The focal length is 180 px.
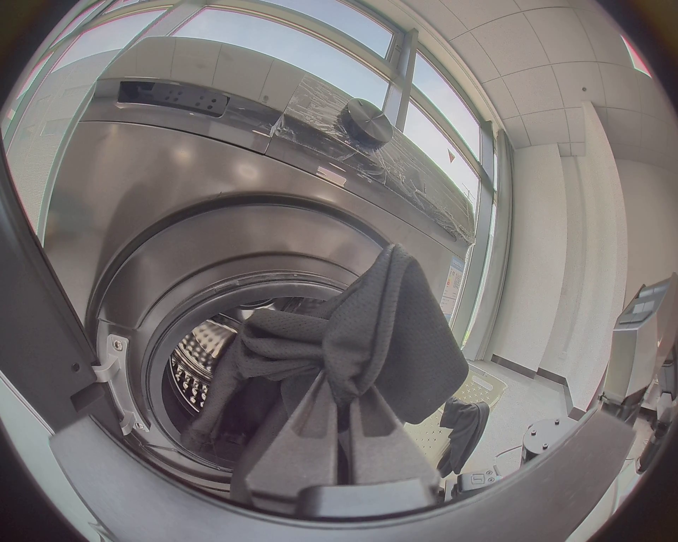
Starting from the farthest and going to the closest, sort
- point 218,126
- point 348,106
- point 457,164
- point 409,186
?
point 457,164
point 409,186
point 348,106
point 218,126

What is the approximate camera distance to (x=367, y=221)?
0.187 meters

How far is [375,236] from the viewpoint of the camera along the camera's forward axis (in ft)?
0.652

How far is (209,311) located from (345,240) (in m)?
0.144

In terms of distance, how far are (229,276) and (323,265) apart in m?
0.088

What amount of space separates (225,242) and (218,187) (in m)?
0.045

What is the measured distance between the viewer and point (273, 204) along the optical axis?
0.147 metres

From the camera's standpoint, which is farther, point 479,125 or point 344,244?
point 479,125

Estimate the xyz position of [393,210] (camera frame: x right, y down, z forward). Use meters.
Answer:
(0.063, -0.068, 0.200)

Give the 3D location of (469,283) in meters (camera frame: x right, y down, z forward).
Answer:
(1.341, 0.133, 1.637)

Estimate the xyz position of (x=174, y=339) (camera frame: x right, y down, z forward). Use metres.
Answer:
(-0.142, 0.060, 0.120)

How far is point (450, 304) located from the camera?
1.005 feet

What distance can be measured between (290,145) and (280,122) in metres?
0.022

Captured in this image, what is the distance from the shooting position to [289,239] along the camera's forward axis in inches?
6.34

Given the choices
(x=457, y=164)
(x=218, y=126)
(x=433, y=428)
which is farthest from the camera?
(x=457, y=164)

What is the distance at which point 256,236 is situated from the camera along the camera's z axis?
147 mm

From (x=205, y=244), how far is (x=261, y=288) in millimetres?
60

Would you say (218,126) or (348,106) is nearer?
(218,126)

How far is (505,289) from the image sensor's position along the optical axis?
1.602 m

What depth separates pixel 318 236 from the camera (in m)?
0.173

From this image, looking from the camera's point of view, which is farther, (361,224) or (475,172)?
(475,172)

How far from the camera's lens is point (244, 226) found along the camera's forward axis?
139mm

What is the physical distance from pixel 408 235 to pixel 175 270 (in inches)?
9.66
